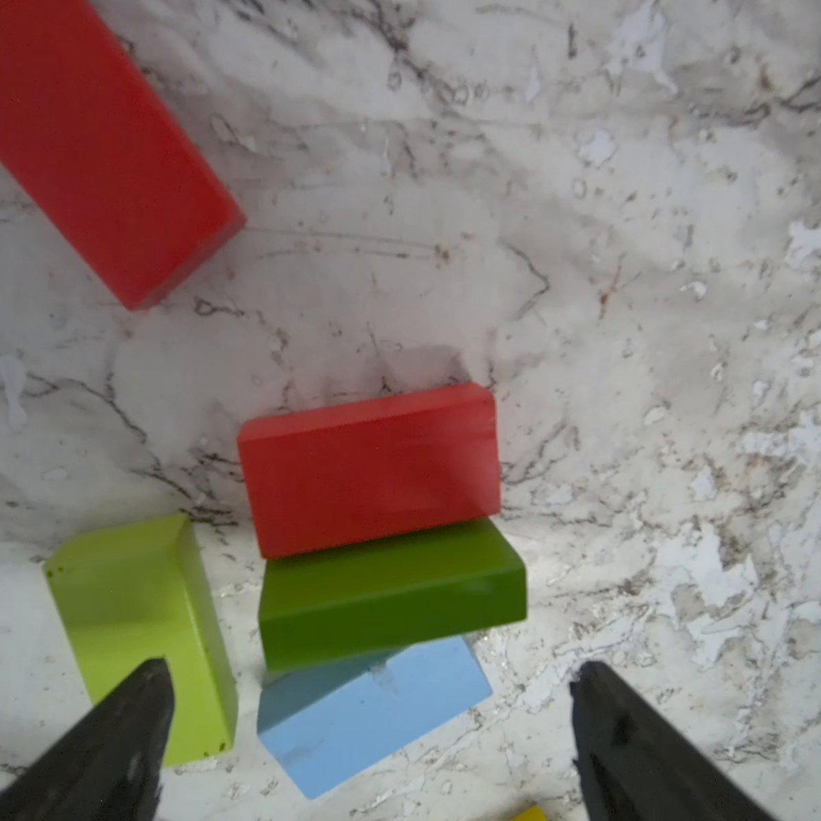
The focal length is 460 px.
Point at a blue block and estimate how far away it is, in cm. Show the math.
Position in the image: (341, 713)
Endpoints: (271, 753), (465, 642)
Size in the image = sqrt((465 - 271)**2 + (753 - 642)**2) = 224 px
Real size ~ 6.0 cm
Depth = focal length * real size / size in the image = 460 * 6.0 / 224 = 12.3 cm
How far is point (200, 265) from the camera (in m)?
0.108
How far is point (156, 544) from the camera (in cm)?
10.8
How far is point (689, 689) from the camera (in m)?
0.162
